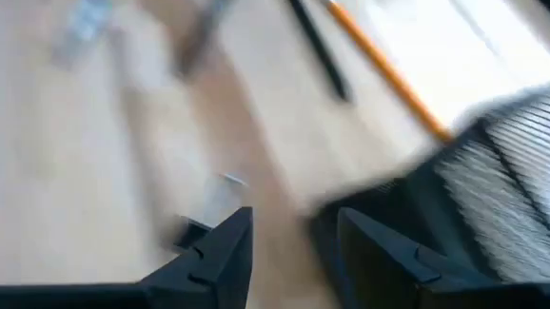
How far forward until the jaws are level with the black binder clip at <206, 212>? Approximately 6.9cm.
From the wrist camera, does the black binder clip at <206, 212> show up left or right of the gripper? Left, that's it.
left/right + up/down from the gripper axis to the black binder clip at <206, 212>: Move 5.0cm left and 3.6cm down.
